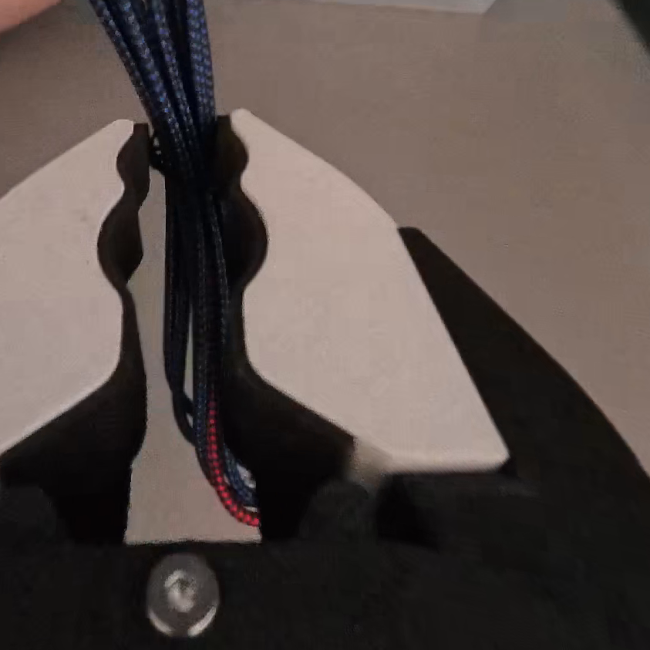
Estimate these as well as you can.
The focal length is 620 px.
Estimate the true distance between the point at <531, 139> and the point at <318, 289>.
Straight line: 38.3 centimetres.
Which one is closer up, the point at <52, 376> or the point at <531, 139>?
The point at <52, 376>, by the look of it.
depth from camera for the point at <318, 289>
Roughly 8.7 centimetres.
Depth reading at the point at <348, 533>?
Maybe 6.6 centimetres.
